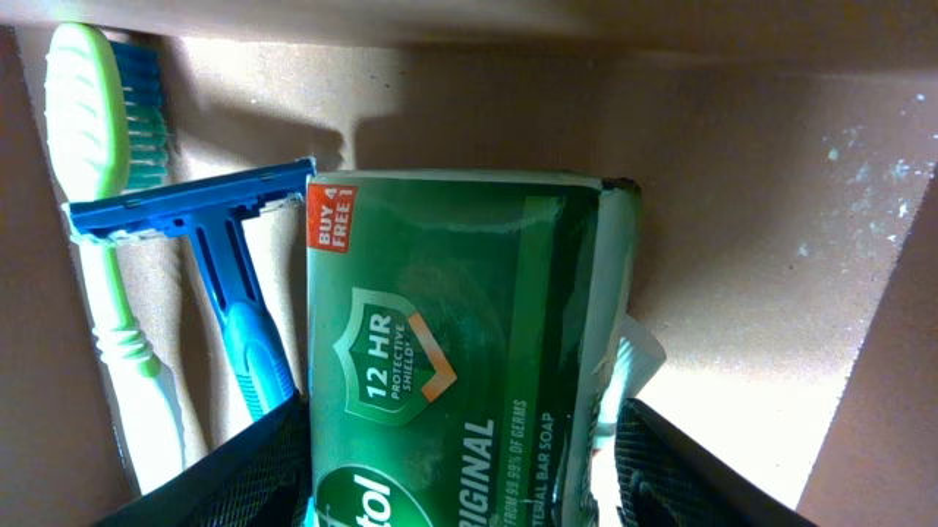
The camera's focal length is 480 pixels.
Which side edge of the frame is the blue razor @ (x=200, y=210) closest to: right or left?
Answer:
left
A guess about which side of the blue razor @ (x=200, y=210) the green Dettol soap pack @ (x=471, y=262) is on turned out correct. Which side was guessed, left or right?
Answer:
right
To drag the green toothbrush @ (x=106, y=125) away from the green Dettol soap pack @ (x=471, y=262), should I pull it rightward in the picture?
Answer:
no
